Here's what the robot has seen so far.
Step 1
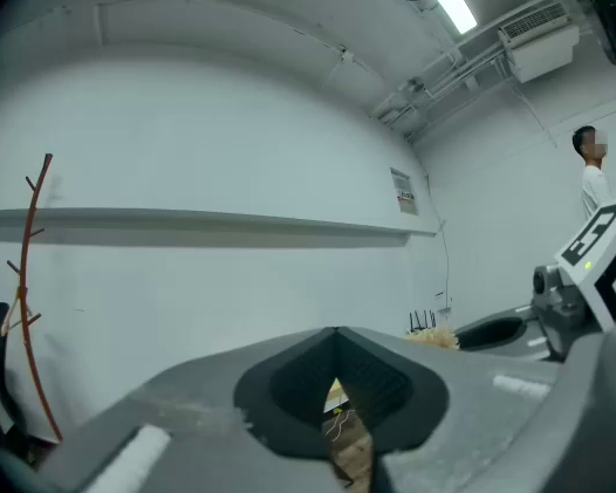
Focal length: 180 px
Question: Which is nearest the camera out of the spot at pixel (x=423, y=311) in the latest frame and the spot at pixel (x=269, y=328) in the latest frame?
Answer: spot at pixel (x=269, y=328) in the latest frame

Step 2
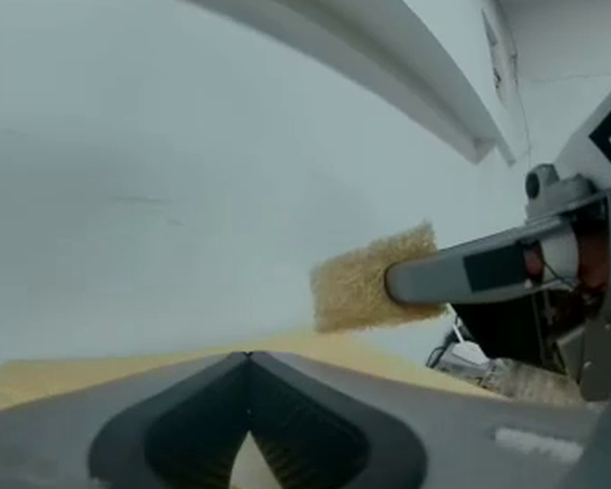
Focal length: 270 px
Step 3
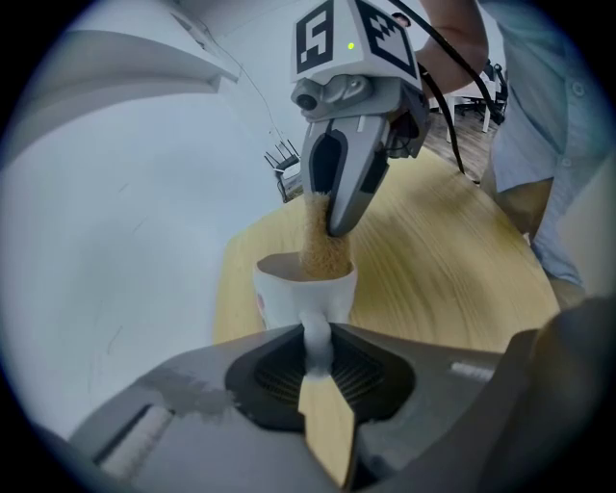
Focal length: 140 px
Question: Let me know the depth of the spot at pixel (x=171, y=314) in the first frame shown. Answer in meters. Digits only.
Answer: 0.80

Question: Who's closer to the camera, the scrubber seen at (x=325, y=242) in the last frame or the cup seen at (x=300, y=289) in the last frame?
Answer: cup

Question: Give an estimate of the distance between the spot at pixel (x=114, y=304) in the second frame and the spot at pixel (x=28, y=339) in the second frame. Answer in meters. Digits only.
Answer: 0.14

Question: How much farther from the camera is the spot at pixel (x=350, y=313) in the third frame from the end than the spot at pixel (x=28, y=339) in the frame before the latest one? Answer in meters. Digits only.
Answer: 1.03

